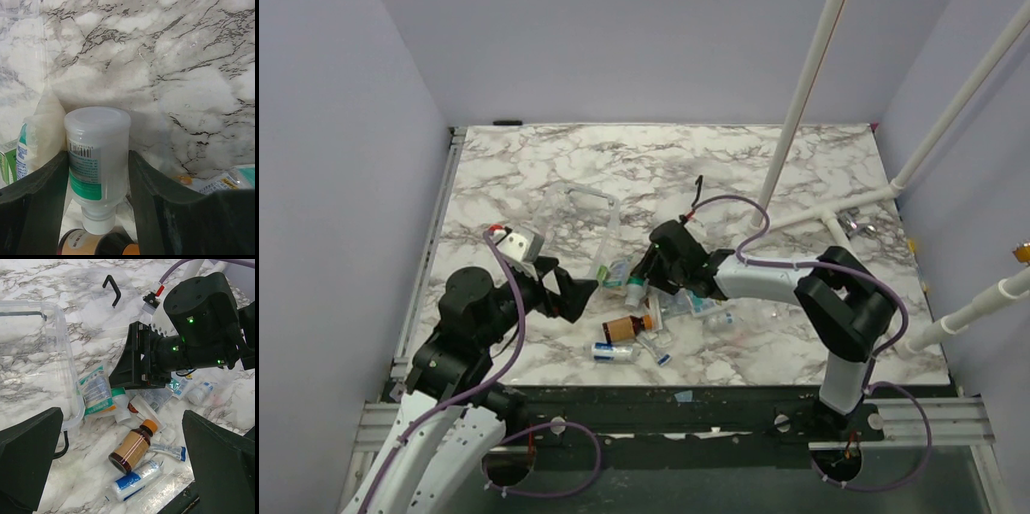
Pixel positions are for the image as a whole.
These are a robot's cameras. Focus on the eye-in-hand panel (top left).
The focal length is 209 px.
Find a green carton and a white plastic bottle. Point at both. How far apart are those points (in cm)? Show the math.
Green carton: pixel (5, 159), depth ~ 16.9 cm
White plastic bottle: pixel (97, 159), depth ~ 13.4 cm
Offset in the image plane ~ 7.7 cm
Depth offset = 16.9 - 13.4 = 3.5 cm
Distance = sqrt(offset in the image plane**2 + depth offset**2) = sqrt(7.7**2 + 3.5**2) = 8.5 cm
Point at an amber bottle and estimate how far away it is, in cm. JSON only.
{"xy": [90, 245], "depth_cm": 19.1}
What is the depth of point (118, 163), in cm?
14.2
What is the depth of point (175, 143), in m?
0.143
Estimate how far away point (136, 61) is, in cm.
14.0
